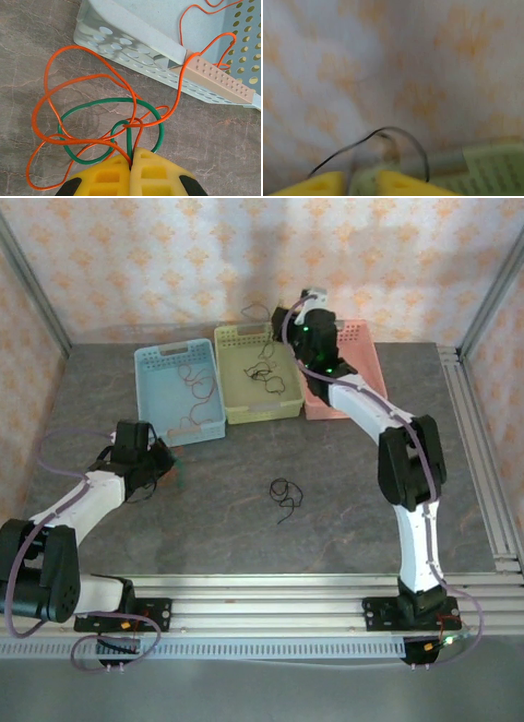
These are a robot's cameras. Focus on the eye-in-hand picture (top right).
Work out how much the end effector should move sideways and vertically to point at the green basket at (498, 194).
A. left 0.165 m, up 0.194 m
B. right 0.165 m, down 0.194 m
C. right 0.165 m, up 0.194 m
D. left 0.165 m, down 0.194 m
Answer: B. right 0.165 m, down 0.194 m
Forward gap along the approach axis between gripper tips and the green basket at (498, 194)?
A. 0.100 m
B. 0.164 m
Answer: B. 0.164 m
